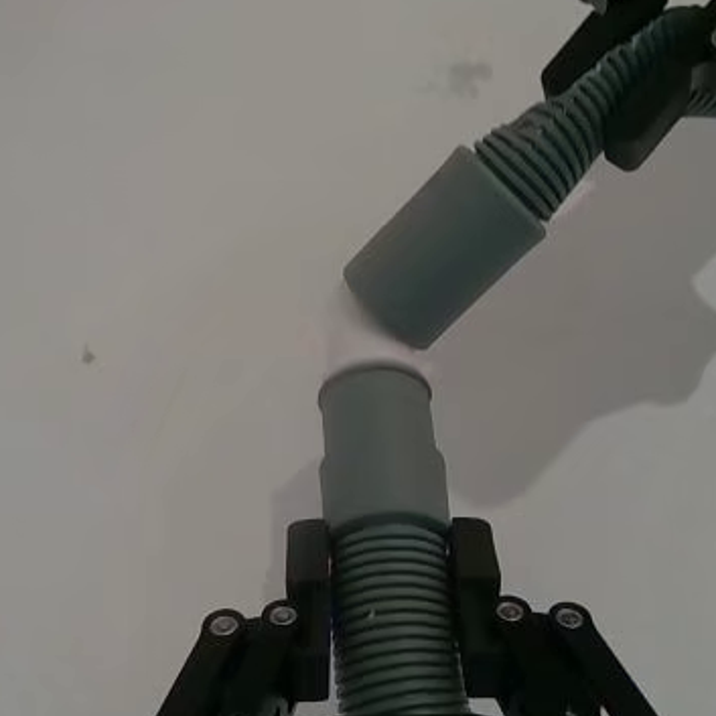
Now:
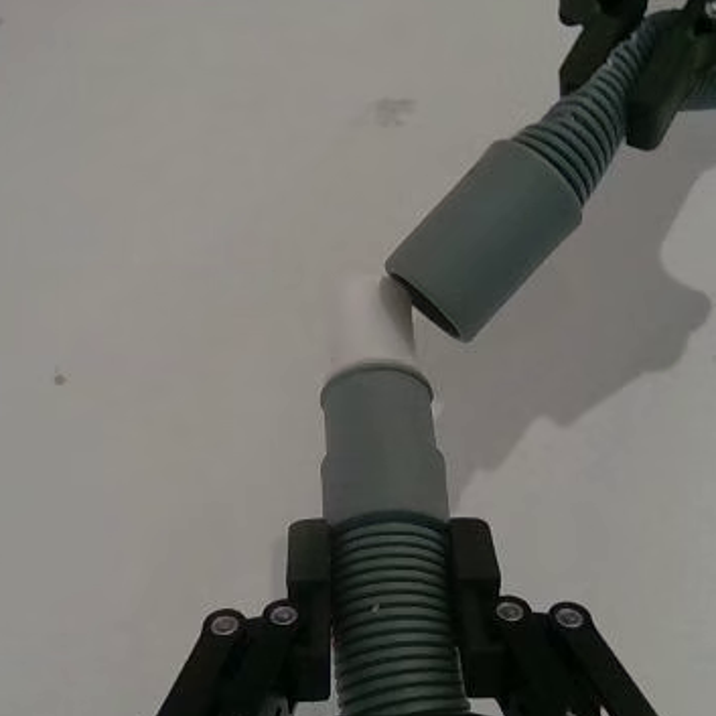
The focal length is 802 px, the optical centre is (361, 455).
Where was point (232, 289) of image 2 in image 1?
[281, 271]
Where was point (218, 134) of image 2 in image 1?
[272, 93]
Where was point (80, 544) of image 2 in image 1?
[103, 554]
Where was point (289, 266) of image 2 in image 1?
[345, 249]
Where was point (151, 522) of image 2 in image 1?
[182, 534]
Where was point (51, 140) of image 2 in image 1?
[90, 91]
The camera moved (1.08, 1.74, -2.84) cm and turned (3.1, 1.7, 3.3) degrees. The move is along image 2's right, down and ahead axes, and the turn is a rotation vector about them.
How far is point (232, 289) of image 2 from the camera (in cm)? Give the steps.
In image 1: (281, 271)
Lens distortion: small
With the camera's turn undone = (281, 271) rotated by (-3.1, -1.7, -3.3) degrees = (249, 321)
Disparity in y = 321 − 289 = 32 px
Pixels from centre = 321 − 455 = -134 px
Depth = (focal length × move down − pixels from centre × move ahead) / disparity = (802 × 1.74 − (-134) × (-2.84)) / 32 = (1395.48 − 380.56) / 32 = 1014.92 / 32 = 31.7 cm
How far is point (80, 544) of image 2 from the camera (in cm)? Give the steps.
In image 1: (103, 554)
Lens distortion: small
With the camera's turn undone = (103, 554) rotated by (-3.1, -1.7, -3.3) degrees = (82, 615)
Disparity in y = 615 − 544 = 71 px
Pixels from centre = 615 − 455 = 160 px
Depth = (focal length × move down − pixels from centre × move ahead) / disparity = (802 × 1.74 − 160 × (-2.84)) / 71 = (1395.48 − (-454.4)) / 71 = 1849.88 / 71 = 26.1 cm
